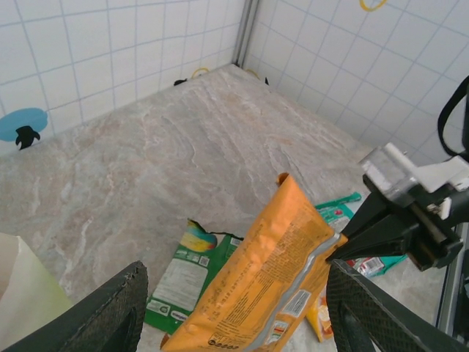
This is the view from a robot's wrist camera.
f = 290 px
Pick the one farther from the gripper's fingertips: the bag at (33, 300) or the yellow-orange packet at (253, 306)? The yellow-orange packet
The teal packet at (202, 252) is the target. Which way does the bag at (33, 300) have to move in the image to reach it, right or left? Right
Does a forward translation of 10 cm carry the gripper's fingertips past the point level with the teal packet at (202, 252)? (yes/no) No
